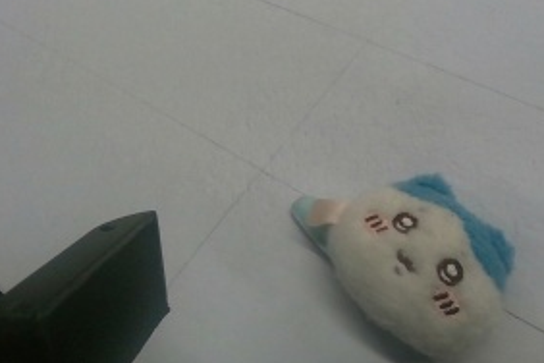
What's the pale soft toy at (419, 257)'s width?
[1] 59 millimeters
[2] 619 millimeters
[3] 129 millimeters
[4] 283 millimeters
[1]
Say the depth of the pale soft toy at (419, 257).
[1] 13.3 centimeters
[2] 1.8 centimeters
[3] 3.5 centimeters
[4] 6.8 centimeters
[1]
